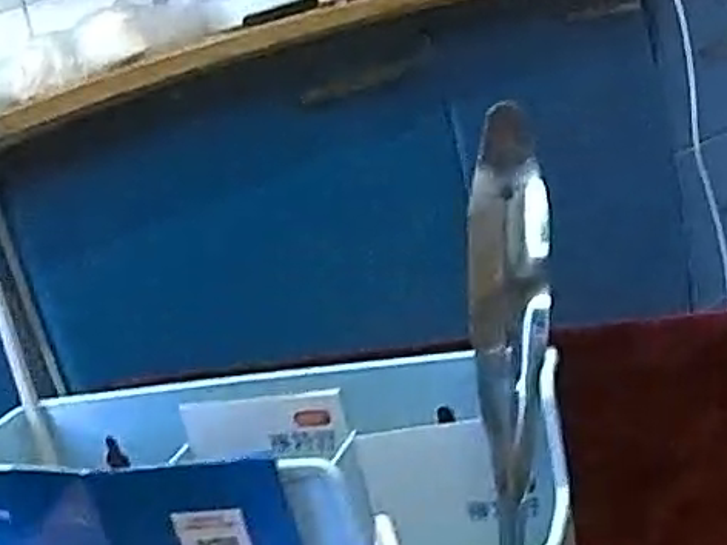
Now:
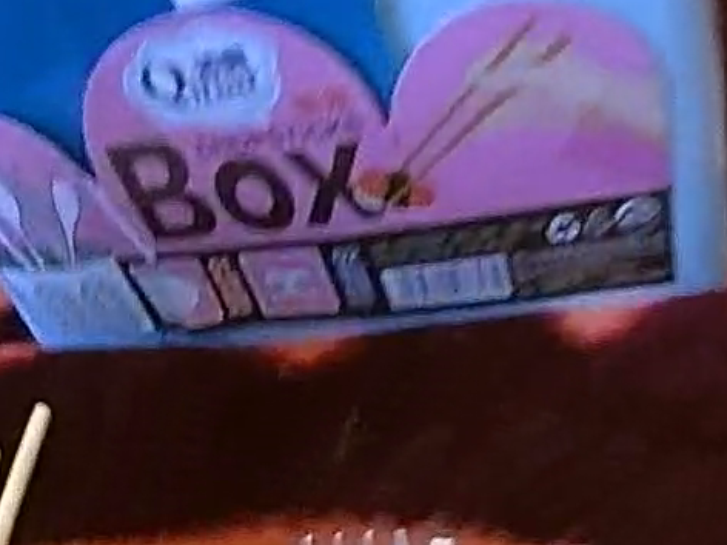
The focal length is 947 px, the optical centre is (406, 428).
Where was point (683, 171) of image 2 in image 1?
out of view
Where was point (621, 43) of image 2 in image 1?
out of view
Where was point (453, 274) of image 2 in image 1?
out of view
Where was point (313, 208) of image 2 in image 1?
out of view
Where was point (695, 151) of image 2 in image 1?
out of view
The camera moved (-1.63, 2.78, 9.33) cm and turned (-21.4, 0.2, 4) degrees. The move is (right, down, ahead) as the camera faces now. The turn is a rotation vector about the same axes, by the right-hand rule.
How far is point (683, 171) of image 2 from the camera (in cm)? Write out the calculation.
Same point in image 1: out of view, so can't triangulate
Depth by eye ≈ 17.3 cm
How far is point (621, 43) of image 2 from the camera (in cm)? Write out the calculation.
Same point in image 1: out of view, so can't triangulate
Depth by eye ≈ 15.3 cm
